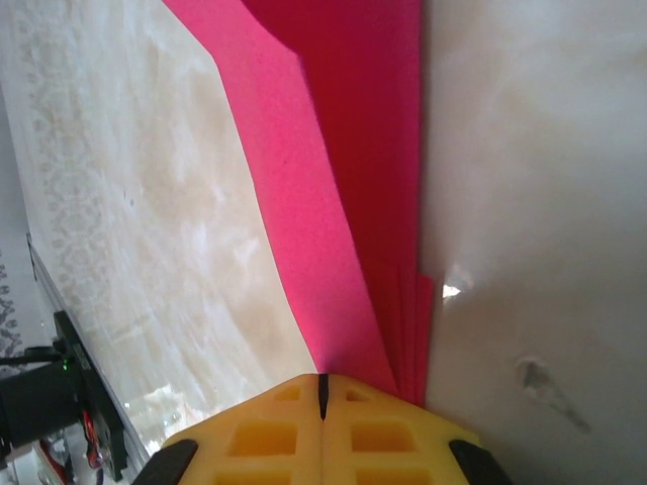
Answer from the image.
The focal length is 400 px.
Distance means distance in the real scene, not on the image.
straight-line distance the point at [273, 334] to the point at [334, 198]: 2 in
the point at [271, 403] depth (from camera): 3 in
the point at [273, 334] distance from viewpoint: 4 in
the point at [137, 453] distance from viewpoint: 11 in
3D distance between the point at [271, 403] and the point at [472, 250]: 2 in
